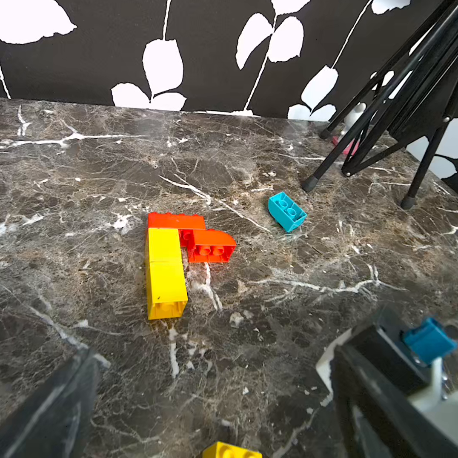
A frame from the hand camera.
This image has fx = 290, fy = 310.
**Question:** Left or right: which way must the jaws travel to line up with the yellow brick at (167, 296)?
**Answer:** left

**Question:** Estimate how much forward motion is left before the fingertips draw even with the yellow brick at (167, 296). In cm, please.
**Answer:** 12.5

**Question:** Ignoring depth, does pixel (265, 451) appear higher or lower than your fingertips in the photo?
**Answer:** lower

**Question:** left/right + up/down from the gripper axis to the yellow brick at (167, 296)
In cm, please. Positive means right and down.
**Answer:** [-3.7, 9.9]

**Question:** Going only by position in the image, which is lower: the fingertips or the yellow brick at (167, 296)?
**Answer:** the fingertips

